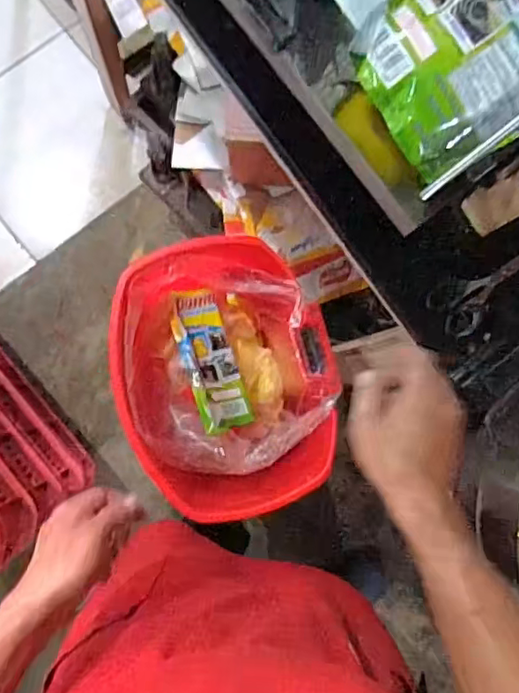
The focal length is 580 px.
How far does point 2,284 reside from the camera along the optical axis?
1.404 meters

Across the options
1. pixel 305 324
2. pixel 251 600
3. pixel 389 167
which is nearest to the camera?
pixel 389 167

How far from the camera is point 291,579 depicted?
78.3 centimetres

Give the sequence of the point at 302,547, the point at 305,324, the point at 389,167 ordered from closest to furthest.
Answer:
1. the point at 389,167
2. the point at 305,324
3. the point at 302,547

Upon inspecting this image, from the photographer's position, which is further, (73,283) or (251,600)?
(73,283)

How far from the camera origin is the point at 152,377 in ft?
2.988

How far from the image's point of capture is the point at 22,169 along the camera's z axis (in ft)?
4.732

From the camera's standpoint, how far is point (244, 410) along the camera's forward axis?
862 mm

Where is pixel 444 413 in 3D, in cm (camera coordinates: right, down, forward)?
(15.0, 5.5, 46.6)

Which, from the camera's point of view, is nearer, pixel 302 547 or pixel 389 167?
pixel 389 167

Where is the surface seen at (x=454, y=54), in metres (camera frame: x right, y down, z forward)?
(0.136, -0.203, 0.403)

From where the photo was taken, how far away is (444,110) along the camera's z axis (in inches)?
16.52

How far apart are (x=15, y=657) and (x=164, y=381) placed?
512mm

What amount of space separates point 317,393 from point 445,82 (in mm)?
492

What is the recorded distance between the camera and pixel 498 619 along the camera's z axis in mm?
409

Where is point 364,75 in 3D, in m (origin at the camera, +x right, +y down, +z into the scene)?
(0.077, -0.198, 0.428)

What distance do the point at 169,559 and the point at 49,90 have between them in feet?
3.849

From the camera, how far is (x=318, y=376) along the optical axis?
0.832 meters

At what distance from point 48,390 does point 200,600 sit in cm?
92.4

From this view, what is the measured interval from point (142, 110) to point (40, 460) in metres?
0.719

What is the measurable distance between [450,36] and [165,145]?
874 millimetres

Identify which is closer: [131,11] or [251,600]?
[251,600]

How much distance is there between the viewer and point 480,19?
0.396 metres
